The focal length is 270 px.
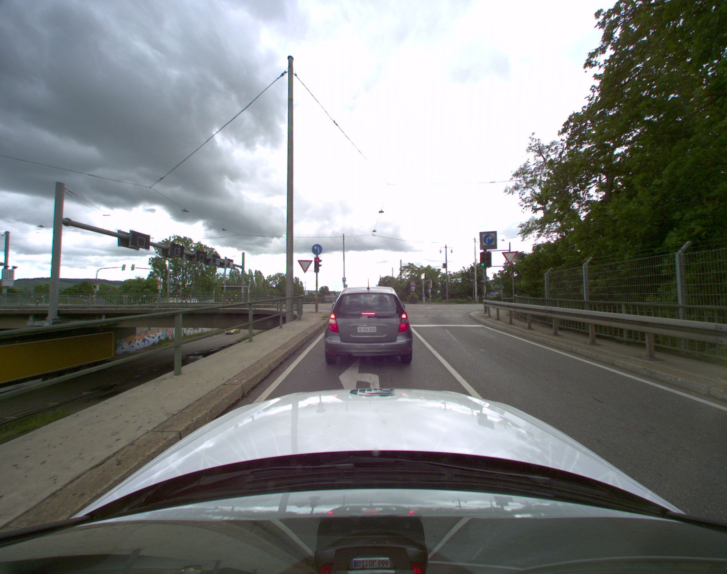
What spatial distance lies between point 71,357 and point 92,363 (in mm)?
2141

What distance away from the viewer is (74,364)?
83.6 ft

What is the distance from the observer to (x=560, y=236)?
14213mm

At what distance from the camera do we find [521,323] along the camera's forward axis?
10570 mm

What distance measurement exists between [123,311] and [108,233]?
7288 millimetres

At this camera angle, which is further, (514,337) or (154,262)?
(154,262)

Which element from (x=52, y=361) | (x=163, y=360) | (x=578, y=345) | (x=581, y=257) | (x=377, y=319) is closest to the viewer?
(x=377, y=319)

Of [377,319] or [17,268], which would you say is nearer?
[377,319]

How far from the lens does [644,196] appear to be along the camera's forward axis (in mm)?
8664

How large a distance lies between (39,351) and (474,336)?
1352 inches

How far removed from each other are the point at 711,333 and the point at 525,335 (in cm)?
423

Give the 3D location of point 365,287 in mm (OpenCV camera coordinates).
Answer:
(-72, 38, 5793)

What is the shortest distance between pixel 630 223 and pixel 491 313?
709cm

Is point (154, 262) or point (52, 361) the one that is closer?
point (52, 361)

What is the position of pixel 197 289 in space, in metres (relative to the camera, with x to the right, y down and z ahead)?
(-49.41, 1.10, 78.72)

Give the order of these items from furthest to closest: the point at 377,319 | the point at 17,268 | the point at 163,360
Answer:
the point at 17,268 → the point at 163,360 → the point at 377,319

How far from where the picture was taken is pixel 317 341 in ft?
25.3

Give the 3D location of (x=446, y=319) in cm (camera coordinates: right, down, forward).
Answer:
(383, 165, 1344)

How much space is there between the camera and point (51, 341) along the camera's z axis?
23.8 metres

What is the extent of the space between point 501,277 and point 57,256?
184 feet

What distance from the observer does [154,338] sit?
43.8m

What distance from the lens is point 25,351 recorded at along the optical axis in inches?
864

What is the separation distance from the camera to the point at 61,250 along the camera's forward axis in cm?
1681
